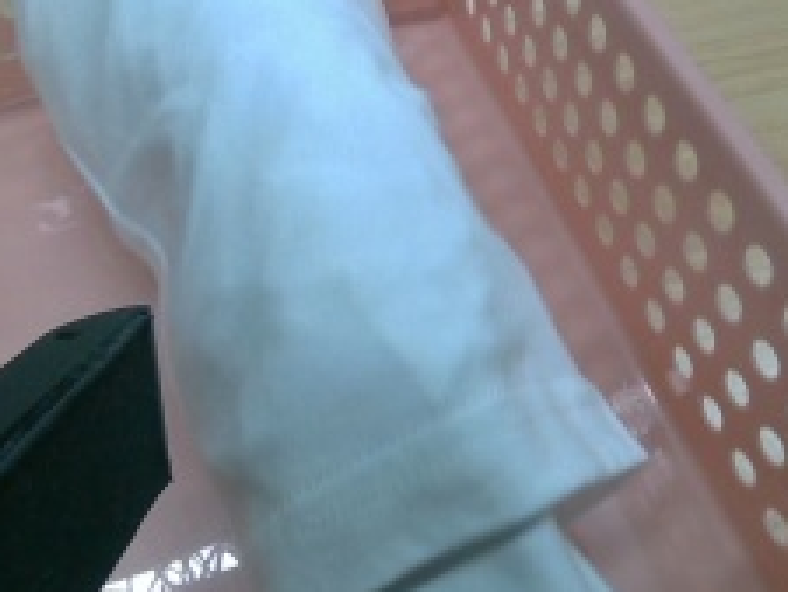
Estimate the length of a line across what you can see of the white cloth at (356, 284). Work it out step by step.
Physical size ≈ 6.9 cm
Edge pixels: (177, 358), (491, 229)
Size in the image = √((491 - 177)² + (358 - 229)²) = 339 px
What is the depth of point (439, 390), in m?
0.130
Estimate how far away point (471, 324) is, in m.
0.135
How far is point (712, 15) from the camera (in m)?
0.302
